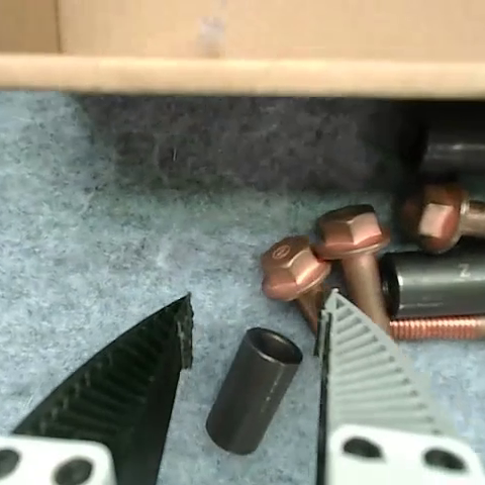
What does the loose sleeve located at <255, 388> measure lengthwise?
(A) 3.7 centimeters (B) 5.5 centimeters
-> (A)
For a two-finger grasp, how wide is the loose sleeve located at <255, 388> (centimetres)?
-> 1.7 centimeters
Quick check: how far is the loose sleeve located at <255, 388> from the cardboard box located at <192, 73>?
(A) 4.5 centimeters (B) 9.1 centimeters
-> (B)
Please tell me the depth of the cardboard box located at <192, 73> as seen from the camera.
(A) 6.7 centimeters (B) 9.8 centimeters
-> (A)
